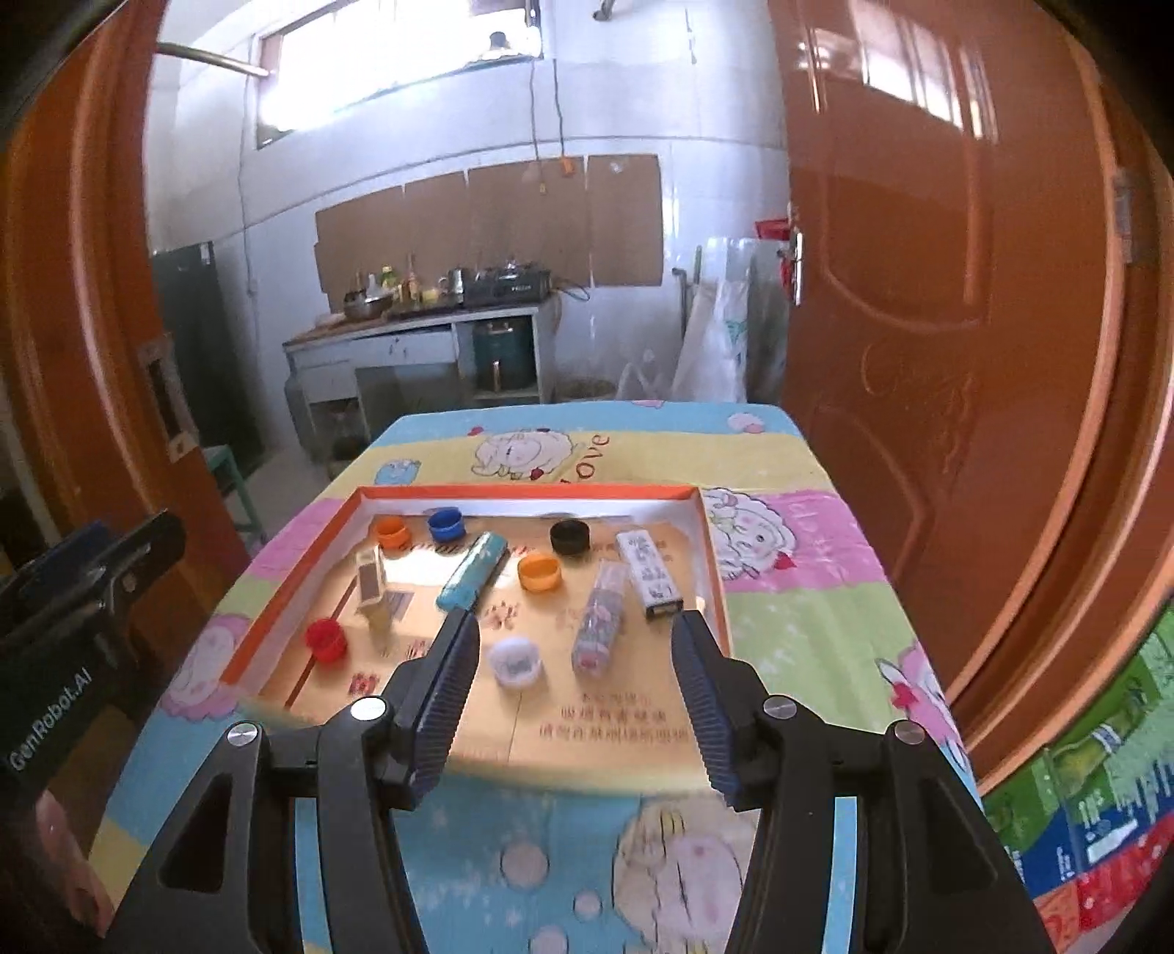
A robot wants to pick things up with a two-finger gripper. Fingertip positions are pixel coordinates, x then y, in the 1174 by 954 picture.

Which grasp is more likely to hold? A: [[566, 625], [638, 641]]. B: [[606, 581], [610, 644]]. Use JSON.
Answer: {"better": "A", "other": "too_narrow"}

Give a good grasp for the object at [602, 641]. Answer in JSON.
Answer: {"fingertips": [[572, 616], [638, 627]]}

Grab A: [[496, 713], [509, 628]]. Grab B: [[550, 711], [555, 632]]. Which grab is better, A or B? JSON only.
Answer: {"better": "A", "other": "slips"}

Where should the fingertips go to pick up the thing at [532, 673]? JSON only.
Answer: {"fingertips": [[513, 706], [528, 636]]}

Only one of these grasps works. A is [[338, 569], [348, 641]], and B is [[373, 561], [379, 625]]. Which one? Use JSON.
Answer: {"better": "B", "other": "misses"}

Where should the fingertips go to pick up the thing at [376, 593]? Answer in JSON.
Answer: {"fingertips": [[351, 597], [404, 583]]}

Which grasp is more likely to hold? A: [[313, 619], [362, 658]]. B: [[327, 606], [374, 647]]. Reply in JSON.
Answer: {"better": "A", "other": "slips"}

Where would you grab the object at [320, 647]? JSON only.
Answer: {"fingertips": [[307, 622], [355, 667]]}

